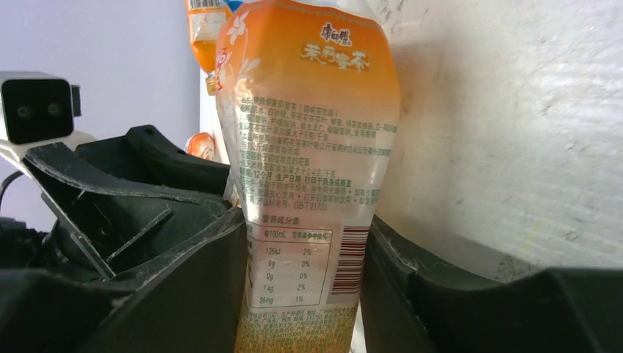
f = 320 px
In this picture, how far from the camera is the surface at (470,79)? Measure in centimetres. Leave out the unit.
12
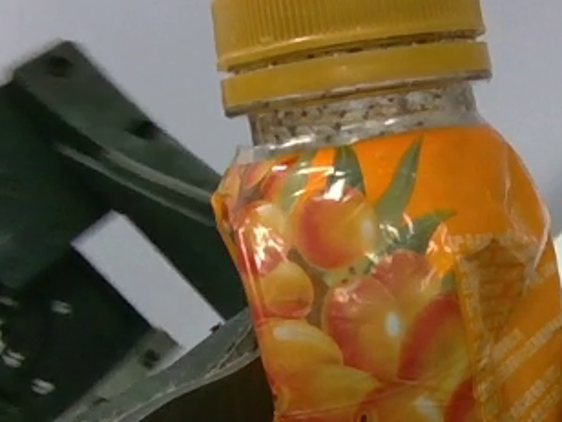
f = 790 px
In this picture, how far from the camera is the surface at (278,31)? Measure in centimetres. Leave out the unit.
11
